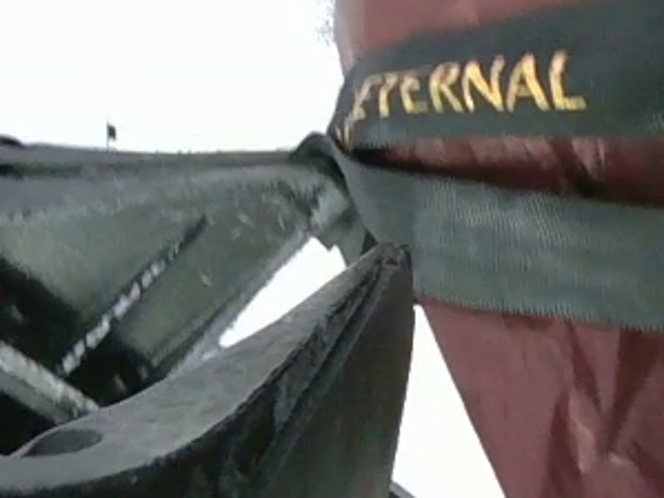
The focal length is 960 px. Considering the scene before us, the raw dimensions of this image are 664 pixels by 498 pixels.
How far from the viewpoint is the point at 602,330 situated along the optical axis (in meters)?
0.181

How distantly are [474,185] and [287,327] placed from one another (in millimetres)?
87

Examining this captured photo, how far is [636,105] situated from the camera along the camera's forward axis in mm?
142

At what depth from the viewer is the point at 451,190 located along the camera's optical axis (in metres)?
0.194

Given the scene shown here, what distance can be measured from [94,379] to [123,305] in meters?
0.019

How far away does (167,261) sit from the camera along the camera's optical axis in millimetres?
251

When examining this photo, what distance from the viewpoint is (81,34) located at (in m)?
0.650

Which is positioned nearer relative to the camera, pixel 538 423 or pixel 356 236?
pixel 538 423

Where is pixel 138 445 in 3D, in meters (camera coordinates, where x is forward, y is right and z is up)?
(0.082, -0.014, -0.015)

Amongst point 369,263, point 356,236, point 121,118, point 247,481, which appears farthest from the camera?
point 121,118

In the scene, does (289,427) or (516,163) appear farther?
(516,163)

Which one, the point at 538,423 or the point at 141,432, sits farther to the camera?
the point at 538,423

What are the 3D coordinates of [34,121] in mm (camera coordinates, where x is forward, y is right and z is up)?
(688, -189, 86)

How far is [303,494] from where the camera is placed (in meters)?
0.095

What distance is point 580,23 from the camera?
0.495 ft

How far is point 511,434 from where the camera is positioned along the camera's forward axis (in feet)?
0.583

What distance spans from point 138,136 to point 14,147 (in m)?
0.321

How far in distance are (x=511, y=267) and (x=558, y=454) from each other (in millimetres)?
36

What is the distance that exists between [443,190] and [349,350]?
0.298 feet

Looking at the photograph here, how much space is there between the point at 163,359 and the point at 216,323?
0.051 feet

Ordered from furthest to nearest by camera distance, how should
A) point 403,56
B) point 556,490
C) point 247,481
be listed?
point 403,56, point 556,490, point 247,481

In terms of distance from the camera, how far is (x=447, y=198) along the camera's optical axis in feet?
0.641

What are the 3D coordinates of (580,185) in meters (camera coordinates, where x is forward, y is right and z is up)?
(0.175, 0.046, 0.012)
